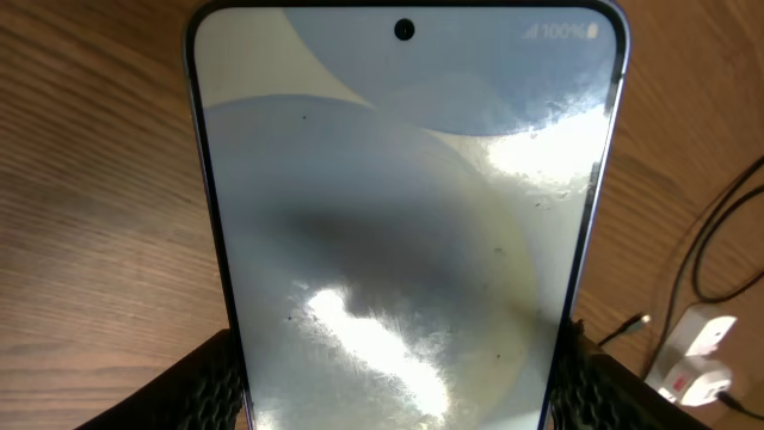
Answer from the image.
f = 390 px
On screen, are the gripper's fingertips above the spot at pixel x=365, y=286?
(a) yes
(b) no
(b) no
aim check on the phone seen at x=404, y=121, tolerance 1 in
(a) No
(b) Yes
(a) No
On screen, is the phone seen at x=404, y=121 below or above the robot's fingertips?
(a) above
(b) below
(a) above
